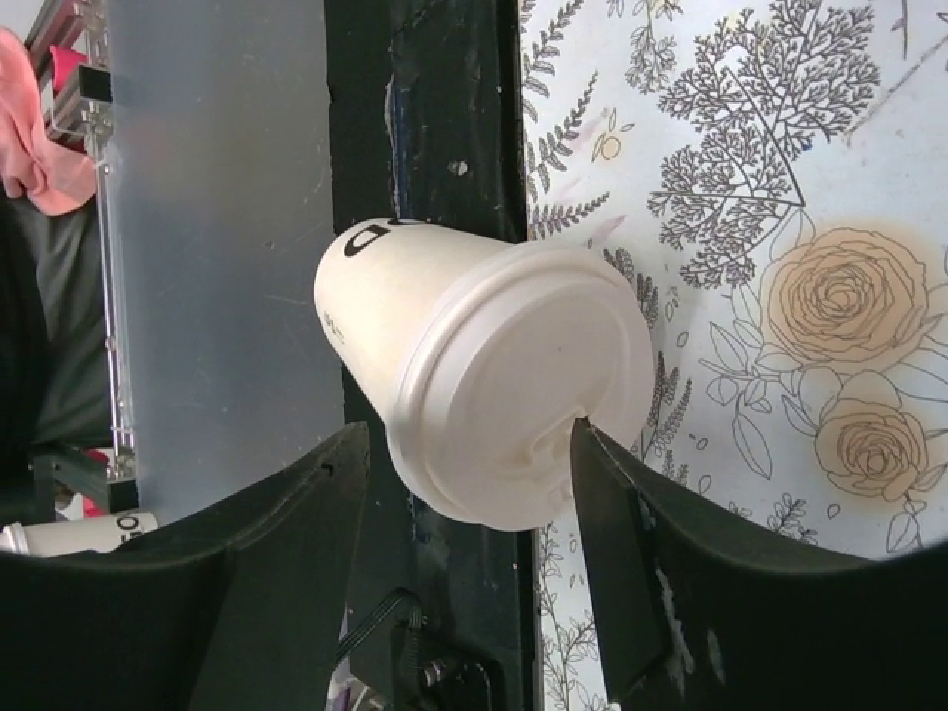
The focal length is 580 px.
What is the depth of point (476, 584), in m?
0.27
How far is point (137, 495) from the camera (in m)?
0.59
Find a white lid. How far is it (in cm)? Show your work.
Position in the image: (535, 344)
Endpoints: (412, 491), (625, 282)
Size in the image = sqrt((625 - 412)**2 + (491 - 282)**2) = 298 px
Actual size ~ 8.5 cm
Depth = focal length * actual size / size in the image = 580 * 8.5 / 298 = 16.5 cm
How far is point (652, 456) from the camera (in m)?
0.20
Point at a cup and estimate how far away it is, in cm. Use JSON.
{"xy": [99, 533], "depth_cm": 51.8}
